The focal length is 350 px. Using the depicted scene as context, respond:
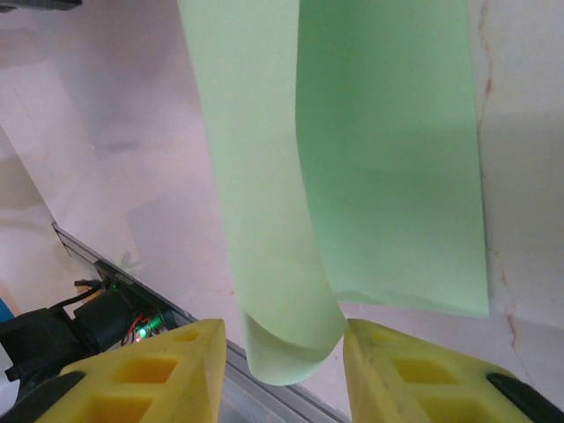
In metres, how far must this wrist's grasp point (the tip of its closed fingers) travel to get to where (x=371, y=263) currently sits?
0.06

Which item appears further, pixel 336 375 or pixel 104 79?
pixel 104 79

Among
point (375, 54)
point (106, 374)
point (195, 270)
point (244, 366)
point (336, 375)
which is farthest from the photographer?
point (244, 366)

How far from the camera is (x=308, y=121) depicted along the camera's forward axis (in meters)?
0.12

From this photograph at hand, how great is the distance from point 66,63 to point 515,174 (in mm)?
288

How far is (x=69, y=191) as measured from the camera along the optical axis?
43.9 centimetres

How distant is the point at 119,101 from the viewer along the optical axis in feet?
0.72

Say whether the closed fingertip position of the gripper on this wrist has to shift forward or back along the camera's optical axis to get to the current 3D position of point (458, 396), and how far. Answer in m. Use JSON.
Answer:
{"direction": "back", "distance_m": 0.035}

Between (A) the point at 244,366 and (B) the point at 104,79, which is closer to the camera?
(B) the point at 104,79

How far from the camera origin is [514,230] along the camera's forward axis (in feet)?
0.31

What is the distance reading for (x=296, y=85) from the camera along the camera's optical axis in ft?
0.40

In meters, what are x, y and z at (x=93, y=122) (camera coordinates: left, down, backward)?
(0.145, -0.070, -0.268)

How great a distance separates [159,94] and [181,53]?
0.120 feet

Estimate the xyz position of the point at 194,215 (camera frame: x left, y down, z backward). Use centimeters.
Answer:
(5.6, 0.2, -22.6)

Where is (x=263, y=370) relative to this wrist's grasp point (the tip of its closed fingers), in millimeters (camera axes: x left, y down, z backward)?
(6, 12, -6)

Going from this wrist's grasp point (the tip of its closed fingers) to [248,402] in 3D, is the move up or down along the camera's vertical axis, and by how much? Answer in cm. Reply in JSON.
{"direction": "down", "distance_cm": 15.1}

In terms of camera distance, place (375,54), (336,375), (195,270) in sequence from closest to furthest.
(375,54), (336,375), (195,270)

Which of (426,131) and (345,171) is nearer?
(426,131)

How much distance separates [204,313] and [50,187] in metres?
0.36

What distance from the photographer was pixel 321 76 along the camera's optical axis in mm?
113

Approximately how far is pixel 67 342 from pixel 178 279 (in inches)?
6.46

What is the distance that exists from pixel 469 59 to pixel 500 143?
2.2cm

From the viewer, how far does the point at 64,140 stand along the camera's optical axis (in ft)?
1.13

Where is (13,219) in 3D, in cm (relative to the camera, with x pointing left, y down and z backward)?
(46.1, 1.4, -59.2)

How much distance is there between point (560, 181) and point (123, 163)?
0.26 meters

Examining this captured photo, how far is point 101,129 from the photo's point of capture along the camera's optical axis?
26.4 cm

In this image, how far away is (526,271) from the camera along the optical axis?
0.322 feet
